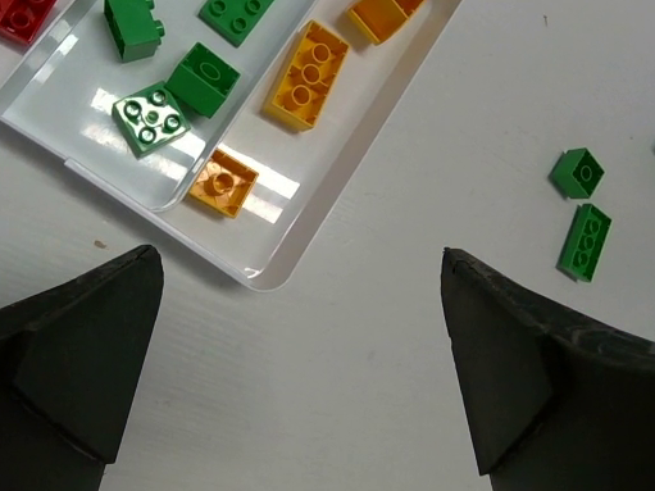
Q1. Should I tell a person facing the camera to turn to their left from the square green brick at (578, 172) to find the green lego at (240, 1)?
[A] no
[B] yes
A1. A

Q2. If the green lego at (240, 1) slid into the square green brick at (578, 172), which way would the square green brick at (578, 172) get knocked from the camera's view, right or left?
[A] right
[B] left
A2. A

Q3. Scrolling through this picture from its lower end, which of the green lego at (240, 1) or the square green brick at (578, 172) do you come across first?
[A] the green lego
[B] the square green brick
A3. B

